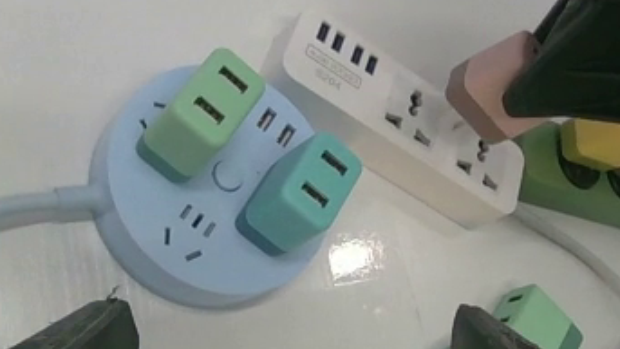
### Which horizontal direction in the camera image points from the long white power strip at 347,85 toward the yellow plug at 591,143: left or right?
Right.

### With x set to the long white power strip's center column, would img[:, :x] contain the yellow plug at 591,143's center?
No.

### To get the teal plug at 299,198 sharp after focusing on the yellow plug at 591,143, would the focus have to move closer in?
Yes.

